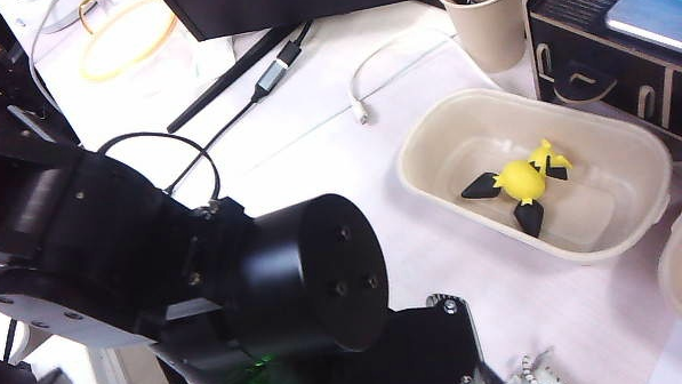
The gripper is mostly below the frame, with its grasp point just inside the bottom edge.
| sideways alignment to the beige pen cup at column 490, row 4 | 0.139 meters to the right |
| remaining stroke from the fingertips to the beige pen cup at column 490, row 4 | 0.378 meters |
